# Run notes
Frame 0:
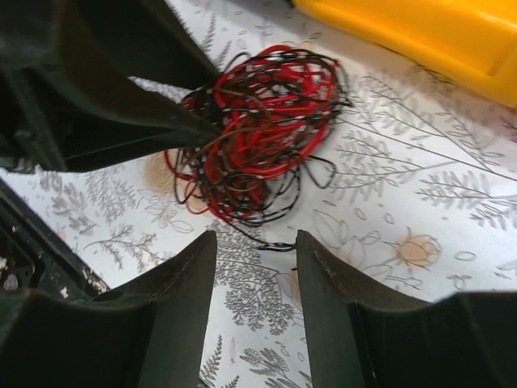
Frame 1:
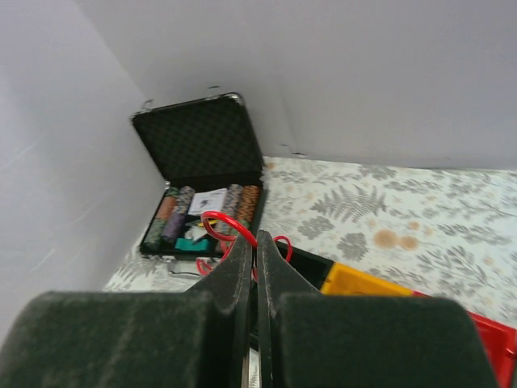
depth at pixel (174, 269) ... 73.0 centimeters.
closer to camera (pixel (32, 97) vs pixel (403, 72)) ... Pixel (403, 72).
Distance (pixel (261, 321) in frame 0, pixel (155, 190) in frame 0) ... 12.7 centimeters.
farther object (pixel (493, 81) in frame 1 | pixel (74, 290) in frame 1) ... Pixel (74, 290) in frame 1.
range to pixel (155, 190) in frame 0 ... 24.9 centimeters.
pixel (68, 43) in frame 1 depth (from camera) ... 68.5 centimeters.
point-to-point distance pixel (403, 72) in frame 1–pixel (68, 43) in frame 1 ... 69.0 centimeters.
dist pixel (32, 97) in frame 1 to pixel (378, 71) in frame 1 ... 67.8 centimeters.
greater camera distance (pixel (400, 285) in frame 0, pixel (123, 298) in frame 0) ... Pixel (400, 285) in frame 0.
